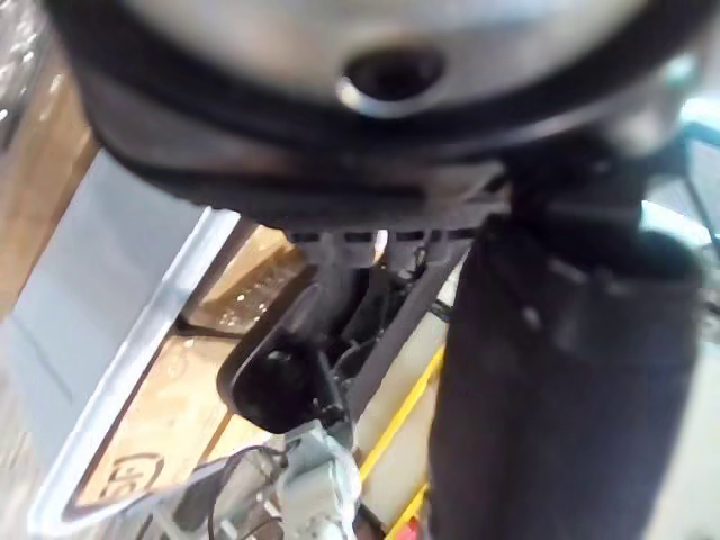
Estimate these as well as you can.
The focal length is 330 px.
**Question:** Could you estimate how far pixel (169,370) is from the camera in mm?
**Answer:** 407

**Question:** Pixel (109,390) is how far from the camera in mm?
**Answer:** 382

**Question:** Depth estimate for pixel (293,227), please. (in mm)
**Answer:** 77

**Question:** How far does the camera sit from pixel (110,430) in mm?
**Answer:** 413

